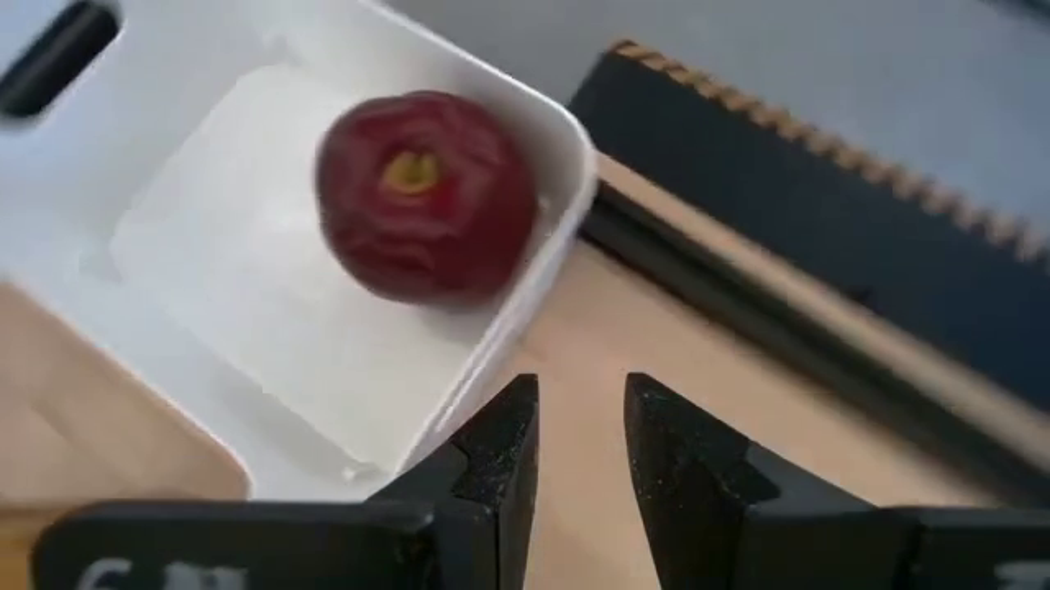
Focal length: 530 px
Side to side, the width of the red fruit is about 2.5 inches.
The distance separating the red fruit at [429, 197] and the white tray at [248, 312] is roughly 5.0 inches.
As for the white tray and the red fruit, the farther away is the white tray.
